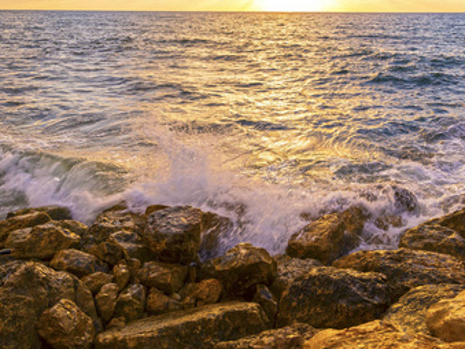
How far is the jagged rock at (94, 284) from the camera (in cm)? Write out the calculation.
Edge pixels: (88, 289), (110, 273)
True size: about 27.8 cm
Size in the image = sqrt((110 - 88)^2 + (289 - 273)^2) = 27 px
Focal length: about 390 px
Distance from the camera = focal length * true size / size in the image = 390 * 27.8 / 27 = 401.6 cm
